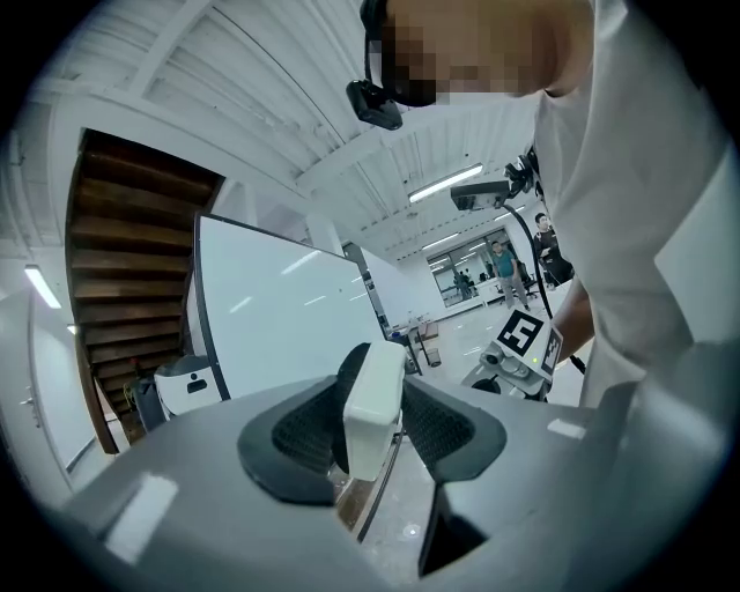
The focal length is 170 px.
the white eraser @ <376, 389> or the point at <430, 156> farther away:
the point at <430, 156>
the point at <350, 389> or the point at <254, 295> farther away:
the point at <254, 295>
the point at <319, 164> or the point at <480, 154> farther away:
the point at <480, 154>
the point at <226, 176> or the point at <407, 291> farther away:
the point at <407, 291>
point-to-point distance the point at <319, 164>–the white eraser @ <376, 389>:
6.5 ft
